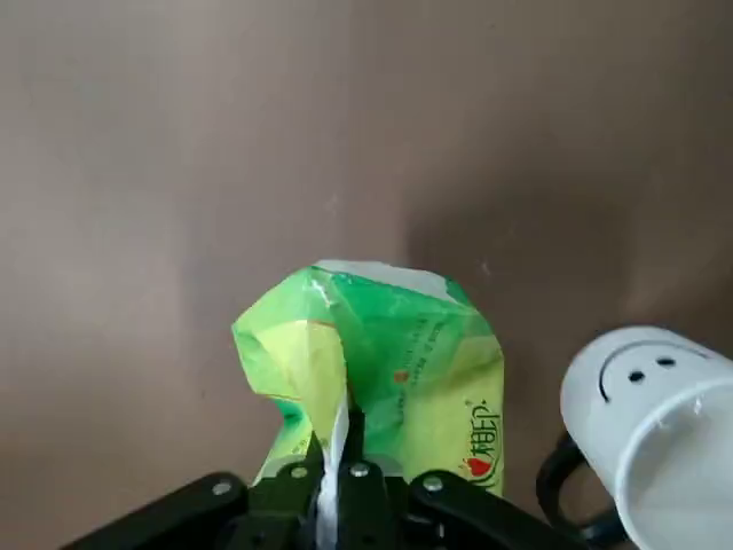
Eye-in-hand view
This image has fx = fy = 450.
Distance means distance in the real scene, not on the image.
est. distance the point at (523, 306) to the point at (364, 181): 11.9 centimetres
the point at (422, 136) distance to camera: 24.9 centimetres
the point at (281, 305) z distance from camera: 14.4 centimetres
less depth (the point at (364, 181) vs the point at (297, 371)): The point at (297, 371)
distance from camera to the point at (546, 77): 23.8 centimetres
